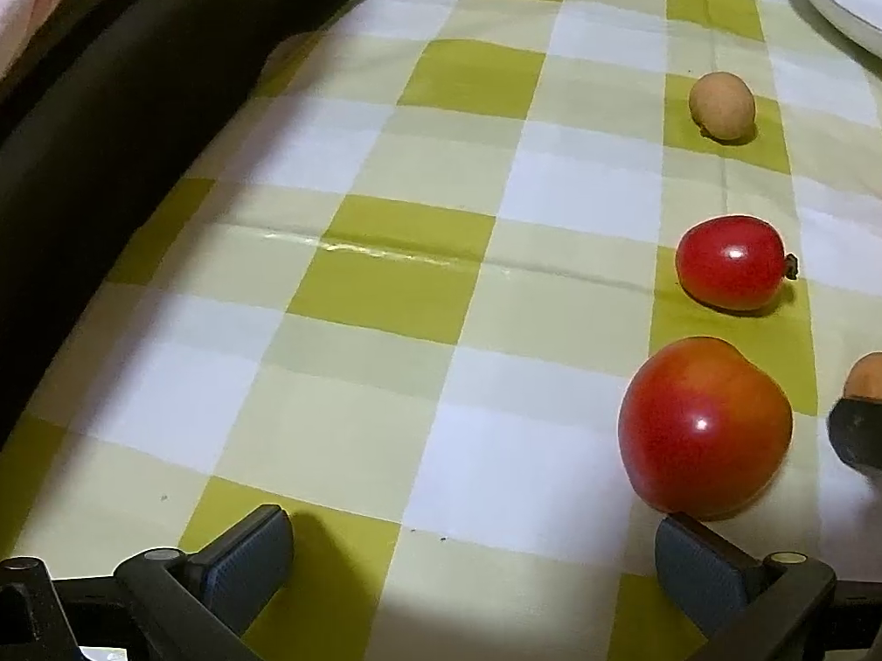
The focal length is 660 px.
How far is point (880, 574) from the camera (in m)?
0.153
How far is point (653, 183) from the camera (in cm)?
23.3
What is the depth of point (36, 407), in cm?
18.3
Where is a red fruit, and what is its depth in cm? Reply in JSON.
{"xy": [729, 262], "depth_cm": 18.5}
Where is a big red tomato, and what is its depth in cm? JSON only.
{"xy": [704, 420], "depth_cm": 14.1}
